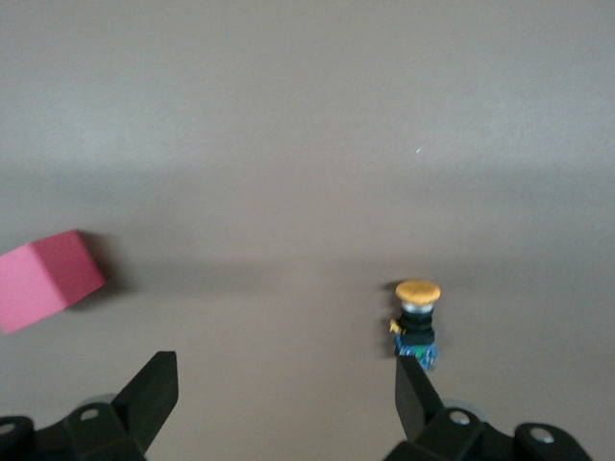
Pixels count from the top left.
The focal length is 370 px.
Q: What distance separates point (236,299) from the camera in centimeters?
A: I'd estimate 35.9 cm.
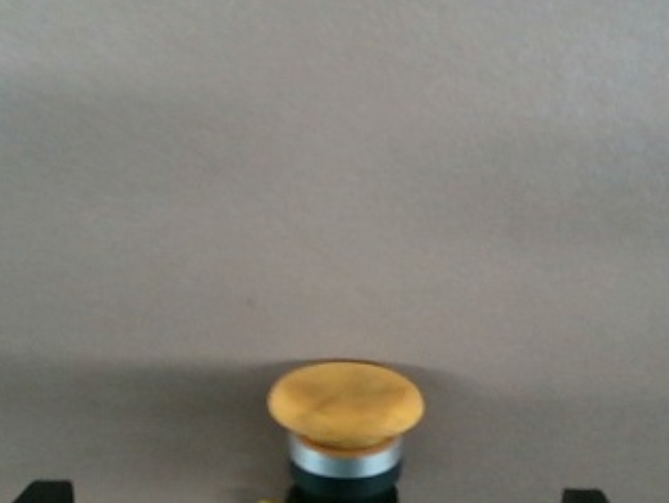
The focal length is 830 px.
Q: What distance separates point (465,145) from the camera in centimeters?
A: I'd estimate 21.6 cm.
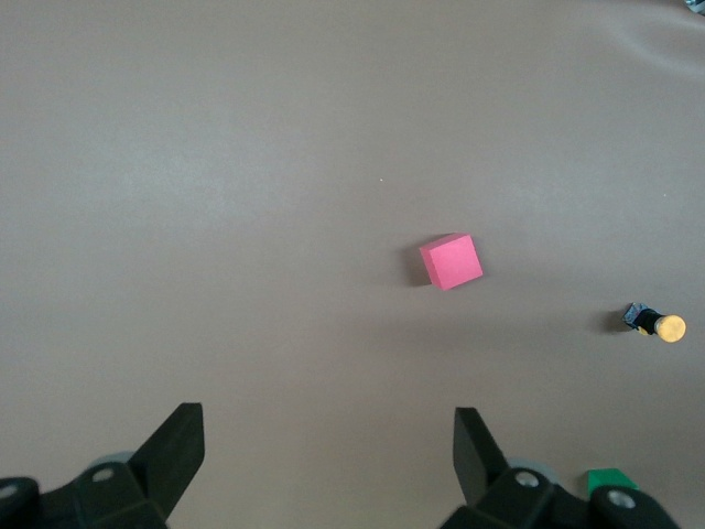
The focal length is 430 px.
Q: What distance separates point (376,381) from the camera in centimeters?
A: I'd estimate 64.8 cm.
